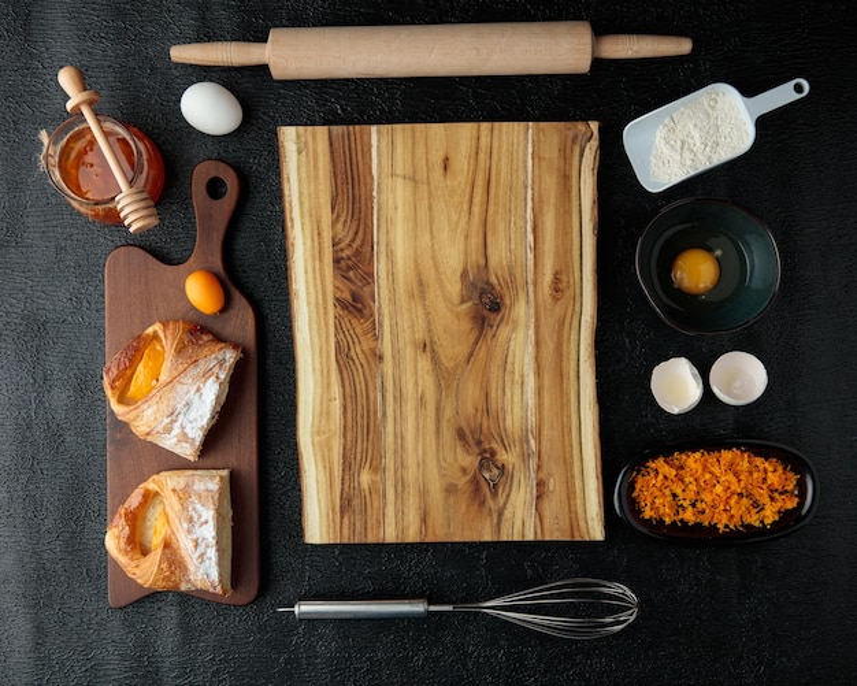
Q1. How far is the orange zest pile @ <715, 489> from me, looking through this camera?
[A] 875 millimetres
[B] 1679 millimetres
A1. A

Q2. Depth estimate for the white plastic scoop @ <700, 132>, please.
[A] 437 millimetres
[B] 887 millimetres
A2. B

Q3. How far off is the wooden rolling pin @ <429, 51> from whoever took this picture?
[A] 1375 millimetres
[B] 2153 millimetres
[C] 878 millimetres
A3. C

